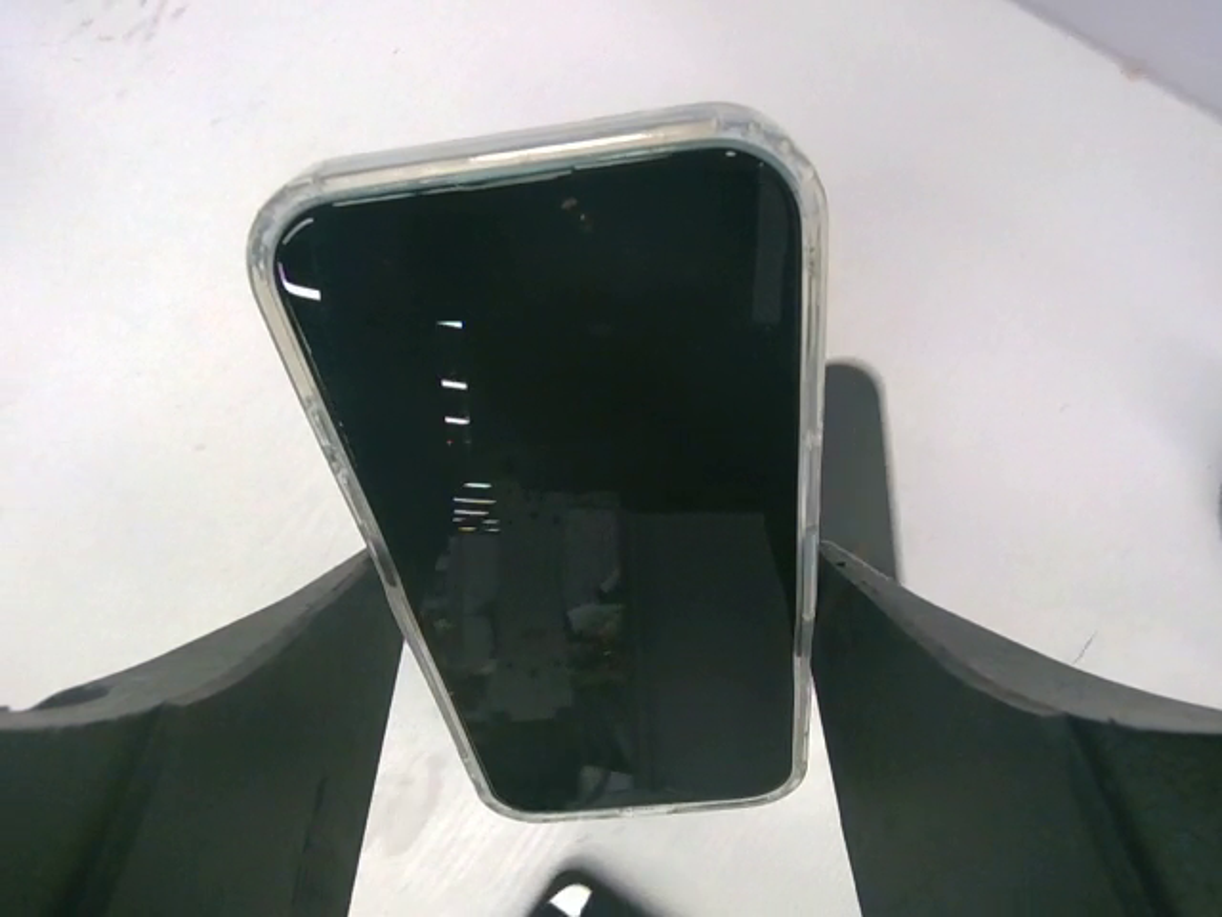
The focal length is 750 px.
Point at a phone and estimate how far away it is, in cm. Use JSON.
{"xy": [548, 339], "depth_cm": 10.5}
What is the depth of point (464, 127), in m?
0.363
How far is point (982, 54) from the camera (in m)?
0.358
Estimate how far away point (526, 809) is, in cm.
16.9
